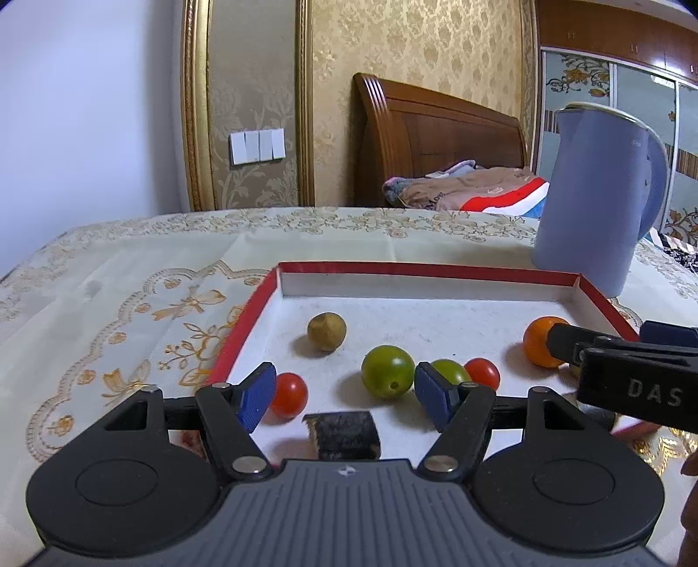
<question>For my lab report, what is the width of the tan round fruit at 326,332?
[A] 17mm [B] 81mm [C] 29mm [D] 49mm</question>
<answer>C</answer>
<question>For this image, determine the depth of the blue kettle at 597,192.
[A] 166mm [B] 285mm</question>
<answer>B</answer>
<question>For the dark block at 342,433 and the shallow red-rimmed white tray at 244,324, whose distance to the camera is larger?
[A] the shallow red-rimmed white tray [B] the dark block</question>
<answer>A</answer>
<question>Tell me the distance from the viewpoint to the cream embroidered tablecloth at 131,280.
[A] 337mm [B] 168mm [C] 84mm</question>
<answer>A</answer>
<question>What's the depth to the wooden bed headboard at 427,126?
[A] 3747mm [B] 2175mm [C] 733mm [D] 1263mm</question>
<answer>D</answer>
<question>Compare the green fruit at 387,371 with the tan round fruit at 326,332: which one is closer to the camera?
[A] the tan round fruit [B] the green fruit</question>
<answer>B</answer>
